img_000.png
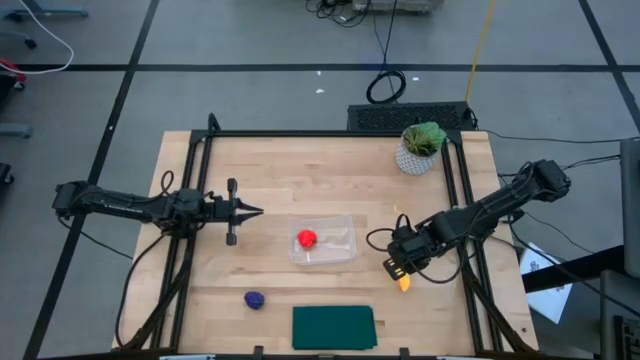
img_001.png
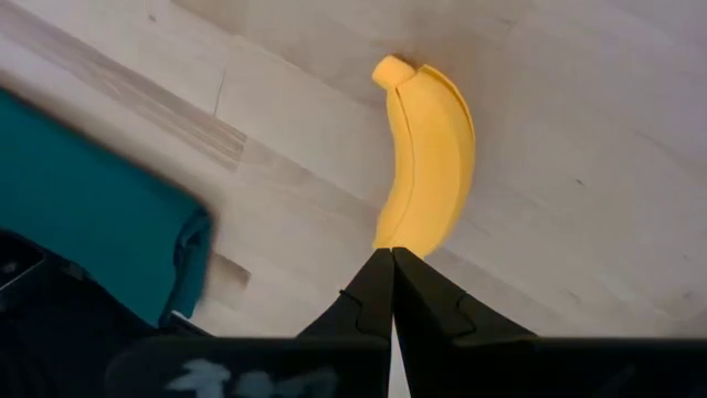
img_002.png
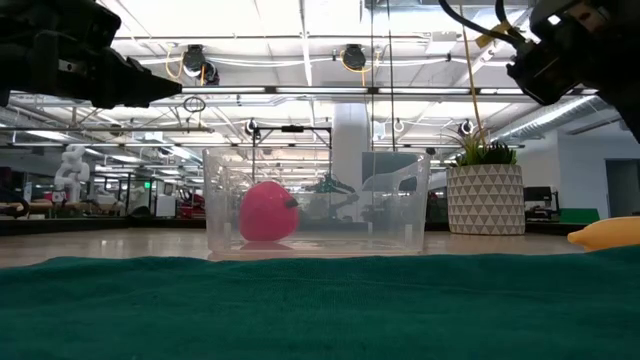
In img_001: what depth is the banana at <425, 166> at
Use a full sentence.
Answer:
The banana at <425, 166> sits 5.8 in from the camera.
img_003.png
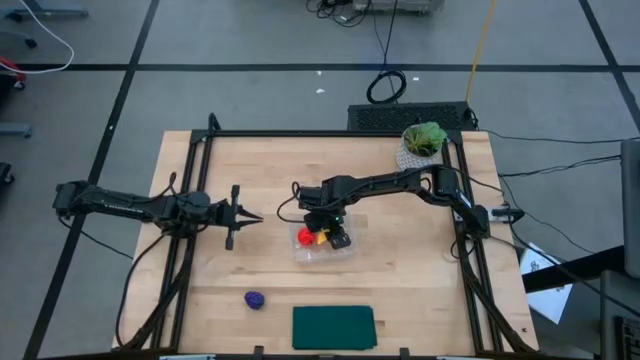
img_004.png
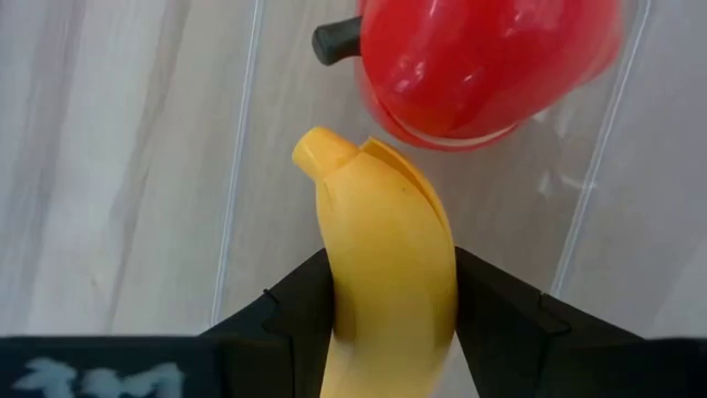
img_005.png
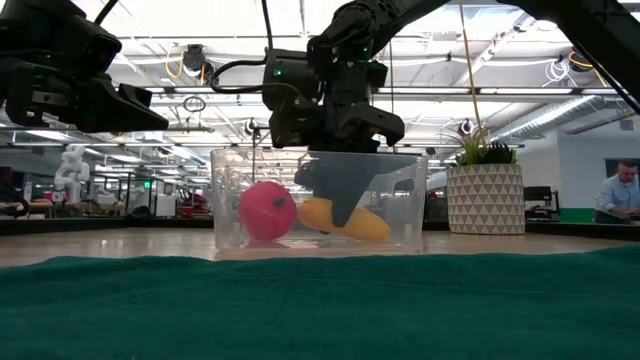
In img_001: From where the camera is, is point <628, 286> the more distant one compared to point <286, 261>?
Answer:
no
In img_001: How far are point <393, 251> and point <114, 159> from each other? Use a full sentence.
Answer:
Point <114, 159> lies at a distance from point <393, 251> of about 7.8 in.
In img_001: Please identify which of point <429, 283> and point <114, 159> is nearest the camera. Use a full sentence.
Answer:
Of the two, point <429, 283> and point <114, 159>, the one nearest the camera is point <429, 283>.
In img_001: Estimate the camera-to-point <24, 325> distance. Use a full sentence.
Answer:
From the lens, point <24, 325> is about 10.9 in away.
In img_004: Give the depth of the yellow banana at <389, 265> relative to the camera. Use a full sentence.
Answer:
In camera coordinates, the yellow banana at <389, 265> has a depth of 3.3 in.
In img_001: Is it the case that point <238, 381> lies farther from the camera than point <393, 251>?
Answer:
no
